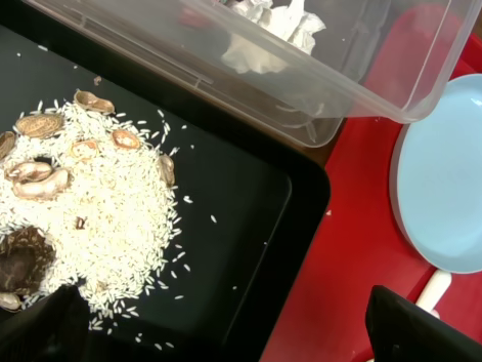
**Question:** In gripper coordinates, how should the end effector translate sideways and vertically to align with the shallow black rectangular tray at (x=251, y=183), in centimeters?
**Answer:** right: 1.9 cm and down: 4.1 cm

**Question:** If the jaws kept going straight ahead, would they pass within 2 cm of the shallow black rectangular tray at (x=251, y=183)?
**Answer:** no

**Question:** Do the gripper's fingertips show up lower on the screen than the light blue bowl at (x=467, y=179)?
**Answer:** yes

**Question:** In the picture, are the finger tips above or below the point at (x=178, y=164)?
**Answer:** below

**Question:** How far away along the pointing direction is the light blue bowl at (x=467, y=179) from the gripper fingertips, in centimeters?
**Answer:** 22.5 cm

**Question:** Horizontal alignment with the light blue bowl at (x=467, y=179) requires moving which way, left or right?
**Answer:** right

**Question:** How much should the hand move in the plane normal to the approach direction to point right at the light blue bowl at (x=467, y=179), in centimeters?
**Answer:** right: 23.7 cm and down: 6.6 cm

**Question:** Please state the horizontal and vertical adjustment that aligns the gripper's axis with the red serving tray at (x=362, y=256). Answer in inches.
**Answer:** right: 4.8 in and down: 4.6 in

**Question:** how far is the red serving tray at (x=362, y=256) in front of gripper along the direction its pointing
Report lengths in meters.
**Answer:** 0.170 m

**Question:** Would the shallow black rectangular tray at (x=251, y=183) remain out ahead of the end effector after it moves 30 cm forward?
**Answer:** no

